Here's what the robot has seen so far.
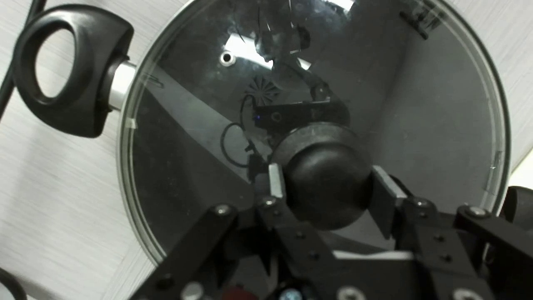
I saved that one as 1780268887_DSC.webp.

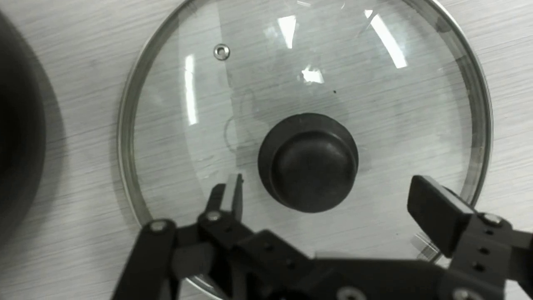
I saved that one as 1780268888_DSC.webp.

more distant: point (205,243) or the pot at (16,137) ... The pot at (16,137).
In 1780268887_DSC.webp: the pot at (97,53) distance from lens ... 18.8 cm.
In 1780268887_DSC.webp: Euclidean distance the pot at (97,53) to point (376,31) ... 17.1 cm.
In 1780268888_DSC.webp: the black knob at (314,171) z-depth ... 17.4 cm.
